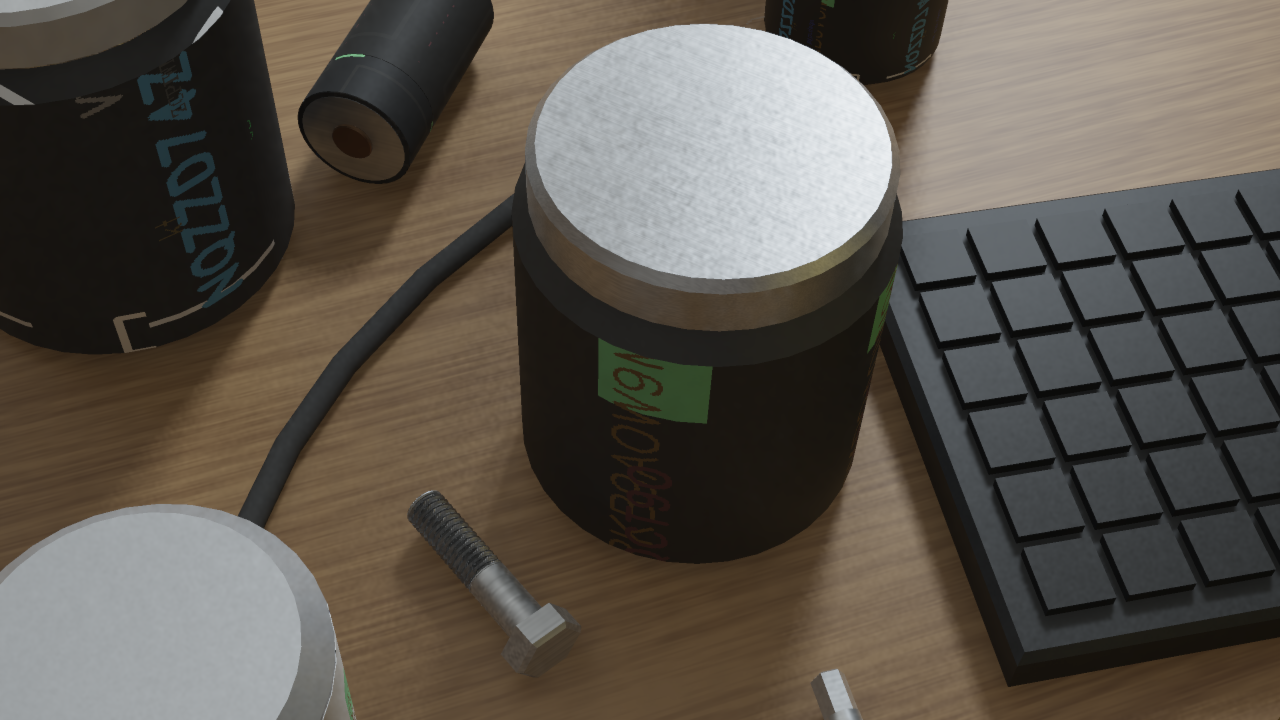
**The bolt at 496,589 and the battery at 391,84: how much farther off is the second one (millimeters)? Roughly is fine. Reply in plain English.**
From the camera, the battery at 391,84 is more distant than the bolt at 496,589 by 71 millimetres.

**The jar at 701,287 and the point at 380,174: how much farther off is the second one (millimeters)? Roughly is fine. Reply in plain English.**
From the camera, the point at 380,174 is more distant than the jar at 701,287 by 144 millimetres.

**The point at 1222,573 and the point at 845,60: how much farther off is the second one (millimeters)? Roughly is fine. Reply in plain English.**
From the camera, the point at 845,60 is more distant than the point at 1222,573 by 106 millimetres.

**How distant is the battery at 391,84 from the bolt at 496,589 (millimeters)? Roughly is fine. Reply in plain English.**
The actual distance between the bolt at 496,589 and the battery at 391,84 is close to 147 millimetres.

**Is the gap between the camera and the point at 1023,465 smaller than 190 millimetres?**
no

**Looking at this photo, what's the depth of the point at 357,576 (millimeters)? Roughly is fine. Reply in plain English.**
The z-distance from the camera to the point at 357,576 is 383 millimetres.

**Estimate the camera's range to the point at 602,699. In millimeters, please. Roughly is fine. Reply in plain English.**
Judging by eye, the point at 602,699 is 366 millimetres from the camera.

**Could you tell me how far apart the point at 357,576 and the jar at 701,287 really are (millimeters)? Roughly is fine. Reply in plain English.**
The straight-line distance between the point at 357,576 and the jar at 701,287 is 124 millimetres.

